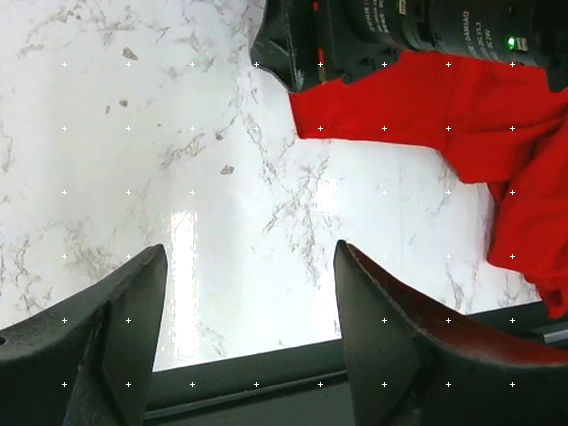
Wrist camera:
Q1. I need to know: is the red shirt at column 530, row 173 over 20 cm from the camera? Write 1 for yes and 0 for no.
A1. 1

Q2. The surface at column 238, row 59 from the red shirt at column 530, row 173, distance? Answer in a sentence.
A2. The segment joining the surface at column 238, row 59 and the red shirt at column 530, row 173 has a length of 30.4 cm.

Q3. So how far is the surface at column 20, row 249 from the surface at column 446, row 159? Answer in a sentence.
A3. As the crow flies, the surface at column 20, row 249 to the surface at column 446, row 159 is 36.4 cm.

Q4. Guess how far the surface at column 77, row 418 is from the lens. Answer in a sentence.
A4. From the lens, the surface at column 77, row 418 is about 7.3 cm away.

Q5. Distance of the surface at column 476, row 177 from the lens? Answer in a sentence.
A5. The surface at column 476, row 177 appears at a camera distance of 45.5 cm.

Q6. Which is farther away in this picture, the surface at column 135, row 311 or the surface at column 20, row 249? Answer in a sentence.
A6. From the camera's viewpoint, the farther of the surface at column 135, row 311 and the surface at column 20, row 249 is the surface at column 20, row 249.

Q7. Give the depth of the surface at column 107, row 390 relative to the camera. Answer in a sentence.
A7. The distance between the lens and the surface at column 107, row 390 is 8.8 cm.

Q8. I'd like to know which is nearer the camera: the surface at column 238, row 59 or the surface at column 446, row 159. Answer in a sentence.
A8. Of the surface at column 238, row 59 and the surface at column 446, row 159, the camera is closer to the surface at column 238, row 59.

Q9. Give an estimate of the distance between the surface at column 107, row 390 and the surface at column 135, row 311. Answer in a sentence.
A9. The vector from the surface at column 107, row 390 to the surface at column 135, row 311 has a length of 2.2 cm.

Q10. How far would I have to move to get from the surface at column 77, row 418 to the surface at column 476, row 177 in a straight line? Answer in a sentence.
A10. Between the surface at column 77, row 418 and the surface at column 476, row 177, the distance is 44.4 cm.

